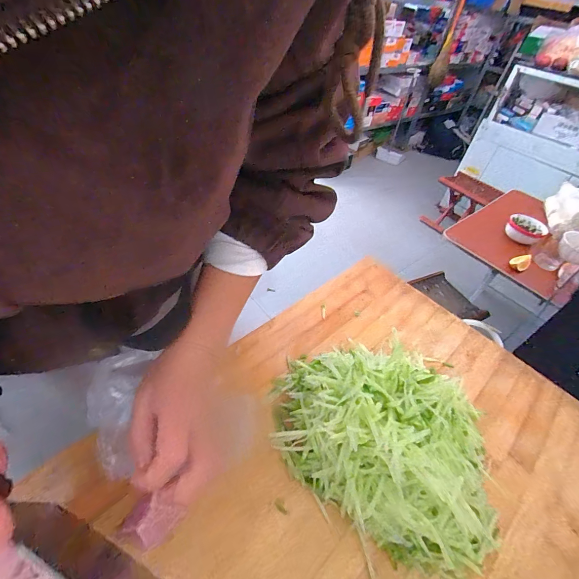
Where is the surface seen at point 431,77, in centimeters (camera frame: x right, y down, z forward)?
(106.3, -159.2, 223.7)

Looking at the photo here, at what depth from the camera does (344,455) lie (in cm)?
24.7

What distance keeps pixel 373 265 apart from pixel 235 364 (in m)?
0.241

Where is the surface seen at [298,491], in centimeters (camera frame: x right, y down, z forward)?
(0.7, 16.2, 27.1)

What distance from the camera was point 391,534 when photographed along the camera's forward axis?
0.245 metres

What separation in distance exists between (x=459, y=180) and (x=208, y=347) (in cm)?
199.6

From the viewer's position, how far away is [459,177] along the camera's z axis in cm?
181.9

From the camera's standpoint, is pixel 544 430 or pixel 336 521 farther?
pixel 544 430

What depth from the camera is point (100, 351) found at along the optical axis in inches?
11.03

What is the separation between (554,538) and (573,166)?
1.802 metres

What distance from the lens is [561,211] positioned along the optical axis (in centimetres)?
115.3

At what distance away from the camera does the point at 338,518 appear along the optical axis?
0.262 m

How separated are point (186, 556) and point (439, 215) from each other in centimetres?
218.2

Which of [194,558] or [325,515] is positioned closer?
[194,558]

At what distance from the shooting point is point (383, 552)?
9.80 inches

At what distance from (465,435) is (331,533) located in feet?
0.433

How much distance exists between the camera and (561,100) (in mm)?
1492

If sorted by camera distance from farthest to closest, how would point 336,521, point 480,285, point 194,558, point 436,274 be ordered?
point 480,285, point 436,274, point 336,521, point 194,558

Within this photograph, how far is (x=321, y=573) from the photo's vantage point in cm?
24.2

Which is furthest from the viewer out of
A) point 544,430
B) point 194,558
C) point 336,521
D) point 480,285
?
point 480,285

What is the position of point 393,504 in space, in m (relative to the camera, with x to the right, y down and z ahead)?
(0.075, 0.152, 0.239)

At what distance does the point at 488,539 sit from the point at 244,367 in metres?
0.237

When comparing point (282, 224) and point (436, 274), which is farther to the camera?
point (436, 274)
